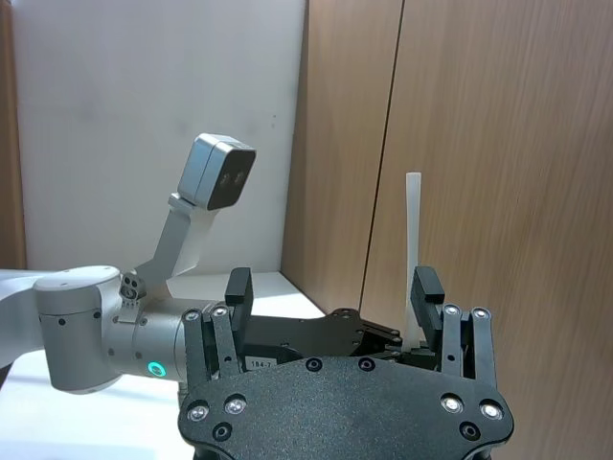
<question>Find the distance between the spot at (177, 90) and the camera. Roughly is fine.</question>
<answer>76 centimetres</answer>
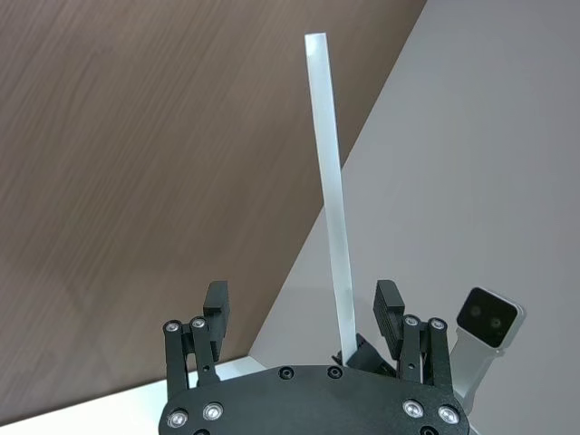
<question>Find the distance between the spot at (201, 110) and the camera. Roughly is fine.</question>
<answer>42 centimetres</answer>
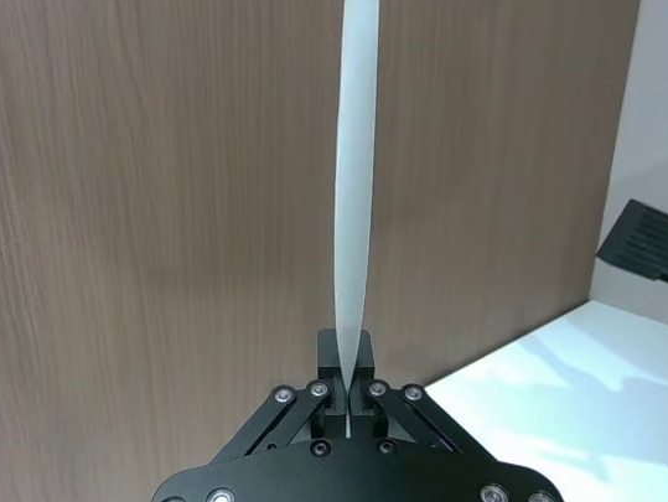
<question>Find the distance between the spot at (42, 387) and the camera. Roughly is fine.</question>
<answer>29 centimetres</answer>
